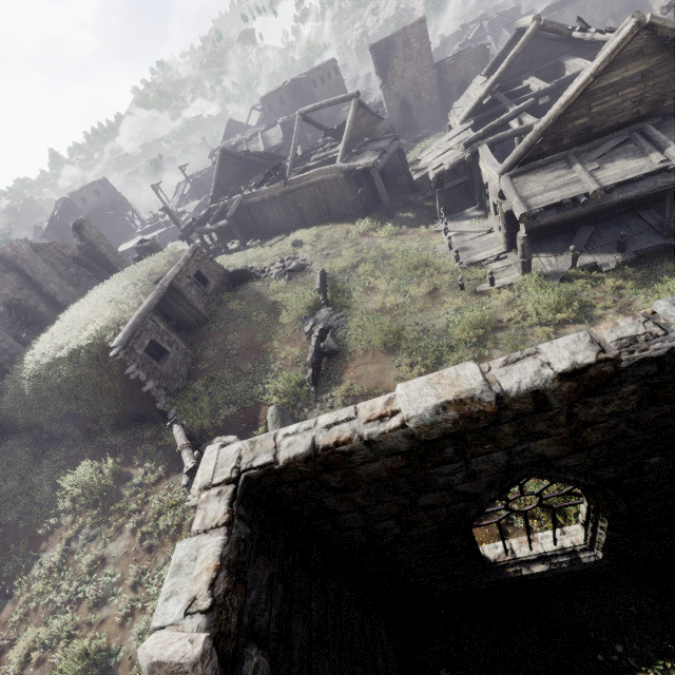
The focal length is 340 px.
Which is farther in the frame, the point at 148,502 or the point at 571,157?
the point at 571,157

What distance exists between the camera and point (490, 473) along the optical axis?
11.2ft

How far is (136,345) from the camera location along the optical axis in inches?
464

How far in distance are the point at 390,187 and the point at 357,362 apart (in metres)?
18.0

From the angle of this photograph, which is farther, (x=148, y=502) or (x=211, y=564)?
(x=148, y=502)

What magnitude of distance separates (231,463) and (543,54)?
2950 cm

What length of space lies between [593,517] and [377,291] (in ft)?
39.7

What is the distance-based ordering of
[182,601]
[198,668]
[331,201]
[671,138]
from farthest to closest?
[331,201] → [671,138] → [182,601] → [198,668]

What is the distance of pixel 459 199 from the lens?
22.1m

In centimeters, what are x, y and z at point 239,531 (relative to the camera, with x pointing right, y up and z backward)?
(-85, -168, -294)

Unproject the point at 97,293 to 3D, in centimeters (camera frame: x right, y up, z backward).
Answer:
(-1040, 190, -1462)

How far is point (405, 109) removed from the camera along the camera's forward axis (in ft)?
144

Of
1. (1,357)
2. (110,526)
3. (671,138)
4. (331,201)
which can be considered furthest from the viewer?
(331,201)

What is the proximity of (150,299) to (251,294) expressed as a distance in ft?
16.8

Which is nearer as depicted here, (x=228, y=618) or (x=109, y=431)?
(x=228, y=618)

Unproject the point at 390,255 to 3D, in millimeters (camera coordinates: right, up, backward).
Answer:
(2843, 4363, -18016)

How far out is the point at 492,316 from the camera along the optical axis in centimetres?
1230

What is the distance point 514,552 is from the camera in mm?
5379

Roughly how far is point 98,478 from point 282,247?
17050 mm

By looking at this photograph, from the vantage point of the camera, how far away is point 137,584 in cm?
792

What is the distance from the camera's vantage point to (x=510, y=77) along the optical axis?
22000 mm

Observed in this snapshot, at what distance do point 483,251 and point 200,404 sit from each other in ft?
44.7

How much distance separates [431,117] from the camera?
1569 inches
